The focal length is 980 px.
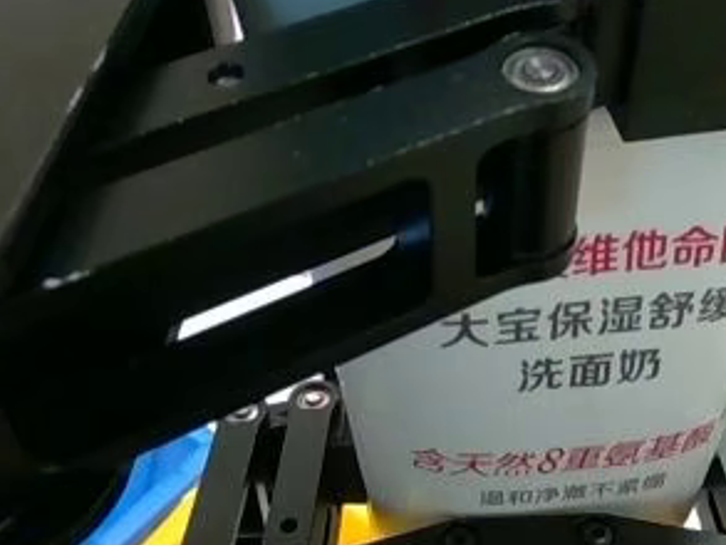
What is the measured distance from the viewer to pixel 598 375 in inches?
4.35

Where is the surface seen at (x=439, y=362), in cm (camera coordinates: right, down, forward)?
(0.9, 1.0, 10.7)

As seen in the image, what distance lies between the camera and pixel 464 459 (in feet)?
0.394

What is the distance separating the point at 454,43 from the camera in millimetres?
74

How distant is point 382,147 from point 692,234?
46 mm

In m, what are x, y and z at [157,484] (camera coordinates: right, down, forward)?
(-0.084, 0.088, 0.426)

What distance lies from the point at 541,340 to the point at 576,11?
0.042m

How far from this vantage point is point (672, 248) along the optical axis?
0.099 metres

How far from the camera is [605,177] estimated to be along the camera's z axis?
9.1 centimetres

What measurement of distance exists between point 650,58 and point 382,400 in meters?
0.053

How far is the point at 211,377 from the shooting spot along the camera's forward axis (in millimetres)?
65

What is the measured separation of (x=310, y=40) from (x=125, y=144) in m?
0.018

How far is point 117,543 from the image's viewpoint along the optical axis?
0.382 meters

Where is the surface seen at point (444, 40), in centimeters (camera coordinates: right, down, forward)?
(0.6, -1.8, 7.4)

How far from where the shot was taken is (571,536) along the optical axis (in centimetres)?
12.1

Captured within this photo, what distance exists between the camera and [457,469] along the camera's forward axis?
122mm
